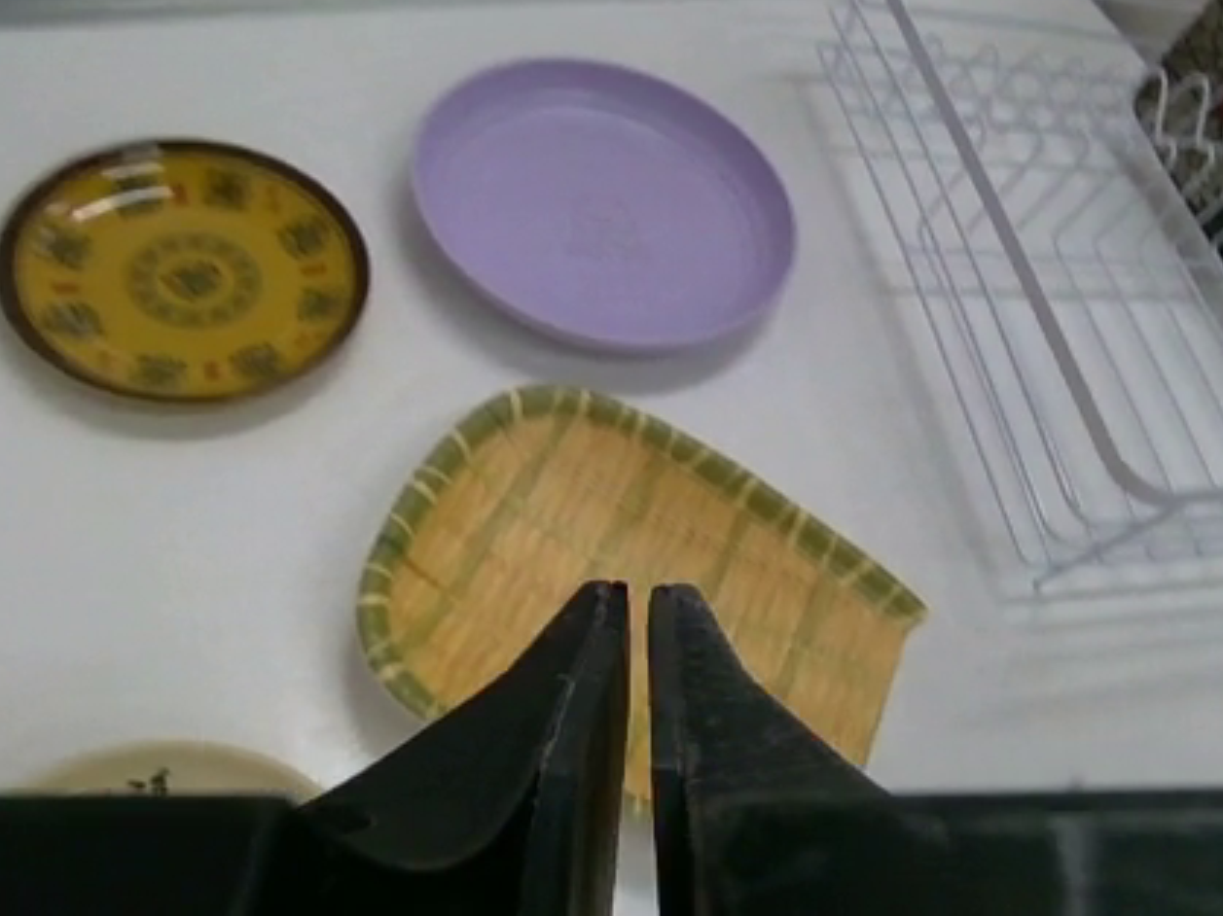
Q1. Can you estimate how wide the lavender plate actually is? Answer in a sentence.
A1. That'd be about 19.5 centimetres.

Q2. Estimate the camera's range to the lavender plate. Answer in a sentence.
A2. I'd say 59.0 centimetres.

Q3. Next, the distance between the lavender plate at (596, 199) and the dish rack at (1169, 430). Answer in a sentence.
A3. That's roughly 33.8 centimetres.

